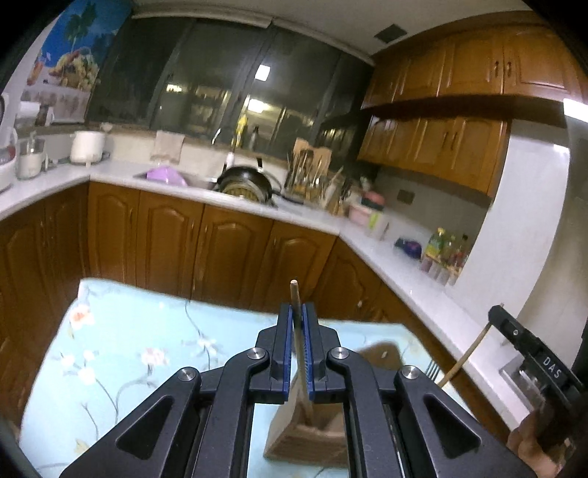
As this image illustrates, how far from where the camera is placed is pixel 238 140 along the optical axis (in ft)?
4.664

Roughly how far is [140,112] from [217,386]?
194.6 cm

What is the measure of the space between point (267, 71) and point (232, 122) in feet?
1.539

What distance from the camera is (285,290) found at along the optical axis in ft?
3.813

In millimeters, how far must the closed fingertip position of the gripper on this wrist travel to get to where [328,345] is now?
44

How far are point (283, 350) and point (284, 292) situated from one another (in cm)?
109.3

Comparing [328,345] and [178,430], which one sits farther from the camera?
[328,345]

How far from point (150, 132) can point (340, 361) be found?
1830 millimetres

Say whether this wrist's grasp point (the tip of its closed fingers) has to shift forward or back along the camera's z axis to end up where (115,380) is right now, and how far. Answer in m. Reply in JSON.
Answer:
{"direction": "forward", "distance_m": 0.071}

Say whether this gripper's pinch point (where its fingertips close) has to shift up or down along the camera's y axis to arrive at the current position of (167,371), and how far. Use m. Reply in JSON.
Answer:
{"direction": "down", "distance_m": 0.124}

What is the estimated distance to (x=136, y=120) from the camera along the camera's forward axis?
1.222m

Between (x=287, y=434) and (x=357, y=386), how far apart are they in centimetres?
11.4

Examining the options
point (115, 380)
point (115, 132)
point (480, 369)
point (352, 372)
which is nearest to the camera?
point (352, 372)

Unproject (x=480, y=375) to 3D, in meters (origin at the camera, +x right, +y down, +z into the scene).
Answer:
(0.458, 0.297, 0.385)

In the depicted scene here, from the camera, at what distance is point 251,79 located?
128.1 cm

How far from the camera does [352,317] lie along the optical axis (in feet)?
3.404

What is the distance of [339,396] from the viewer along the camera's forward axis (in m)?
0.067

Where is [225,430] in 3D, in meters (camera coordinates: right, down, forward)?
(-0.018, 0.044, 0.045)

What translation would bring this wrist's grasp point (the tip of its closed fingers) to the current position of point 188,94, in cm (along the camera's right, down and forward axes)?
(-75.8, -118.0, 111.7)

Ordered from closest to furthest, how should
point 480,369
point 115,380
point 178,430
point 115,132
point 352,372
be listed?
point 178,430 → point 352,372 → point 115,380 → point 480,369 → point 115,132

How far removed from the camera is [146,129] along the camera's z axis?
1248 mm

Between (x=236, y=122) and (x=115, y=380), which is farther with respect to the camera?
(x=236, y=122)

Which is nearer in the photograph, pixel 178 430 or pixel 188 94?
pixel 178 430

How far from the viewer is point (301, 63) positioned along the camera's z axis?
127.3 centimetres

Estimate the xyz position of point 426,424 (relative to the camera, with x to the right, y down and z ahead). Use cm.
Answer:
(3.6, 4.6, 4.4)

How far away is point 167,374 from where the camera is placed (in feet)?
0.830

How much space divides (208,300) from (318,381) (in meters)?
1.133
